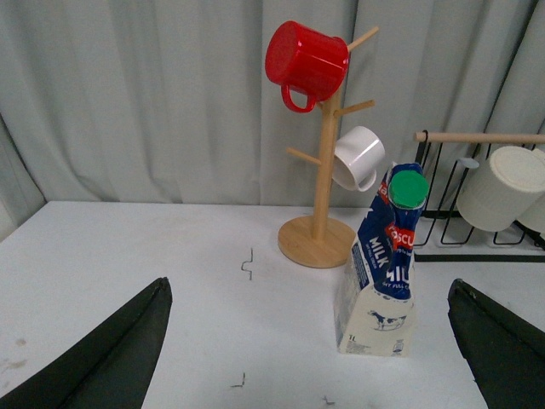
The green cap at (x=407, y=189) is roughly 3.1 cm across.
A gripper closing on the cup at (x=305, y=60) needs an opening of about 9.0 cm.
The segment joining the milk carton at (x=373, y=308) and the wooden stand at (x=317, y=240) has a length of 21.6 cm.
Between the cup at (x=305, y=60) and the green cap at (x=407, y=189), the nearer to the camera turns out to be the green cap.
